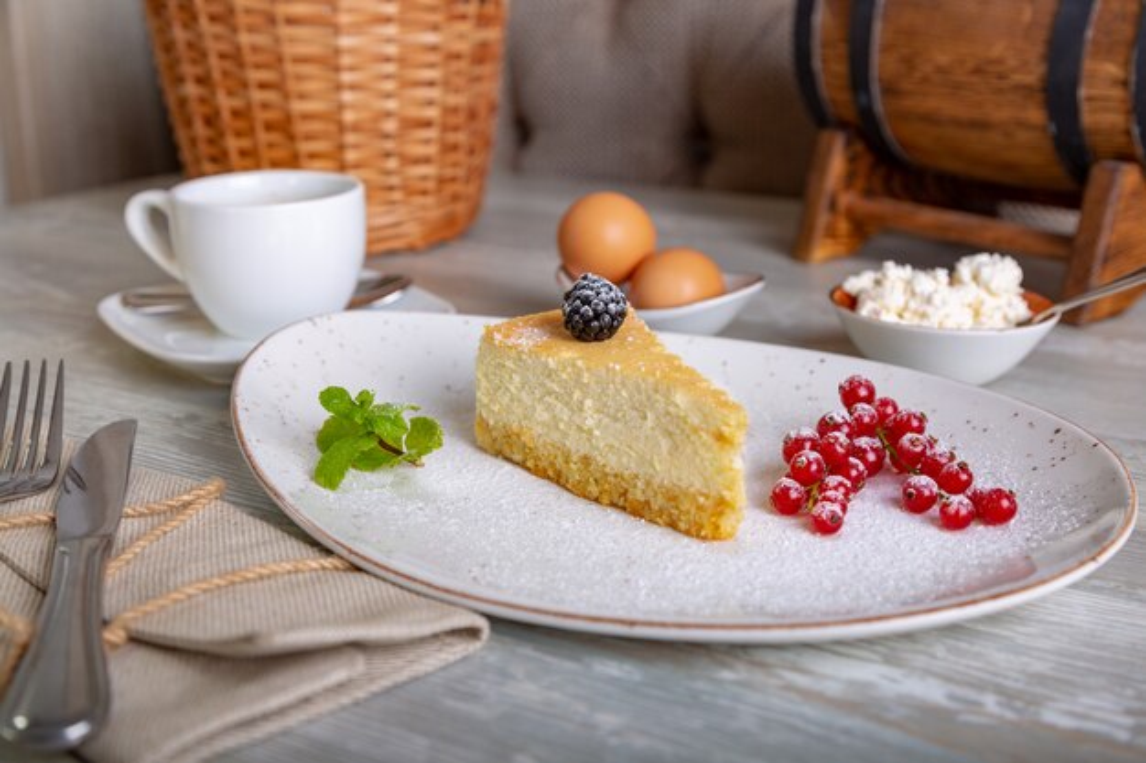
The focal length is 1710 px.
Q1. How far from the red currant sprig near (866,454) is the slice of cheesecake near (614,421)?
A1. 0.087 metres

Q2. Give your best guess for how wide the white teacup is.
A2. 0.095 metres

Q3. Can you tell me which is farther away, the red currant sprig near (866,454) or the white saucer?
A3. the white saucer

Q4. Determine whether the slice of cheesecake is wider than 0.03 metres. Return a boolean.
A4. true

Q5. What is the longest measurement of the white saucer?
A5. 0.142 metres

